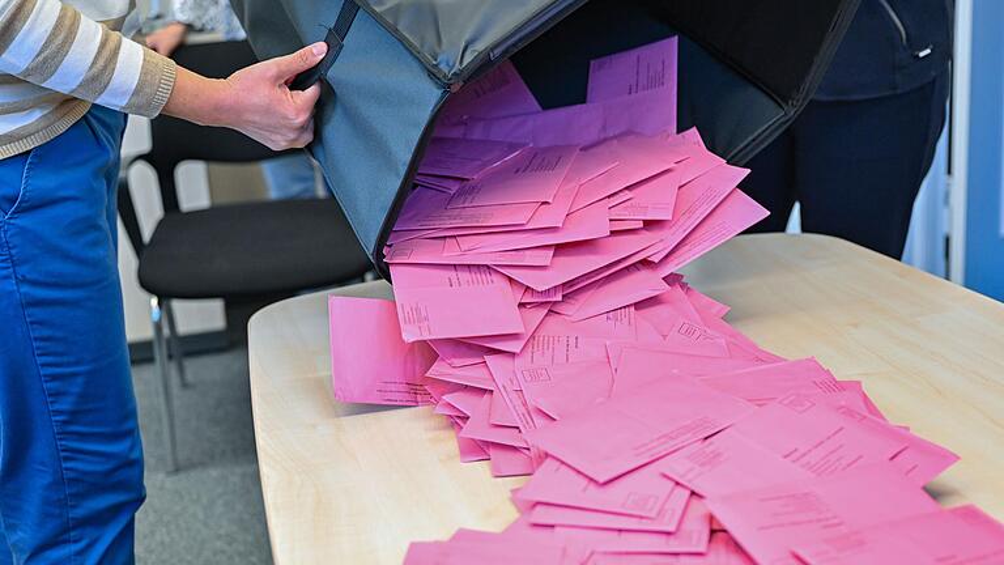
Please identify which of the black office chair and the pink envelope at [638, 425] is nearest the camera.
the pink envelope
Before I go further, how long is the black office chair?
approximately 0.77 meters
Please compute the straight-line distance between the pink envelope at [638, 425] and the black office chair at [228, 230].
approximately 1.53 meters
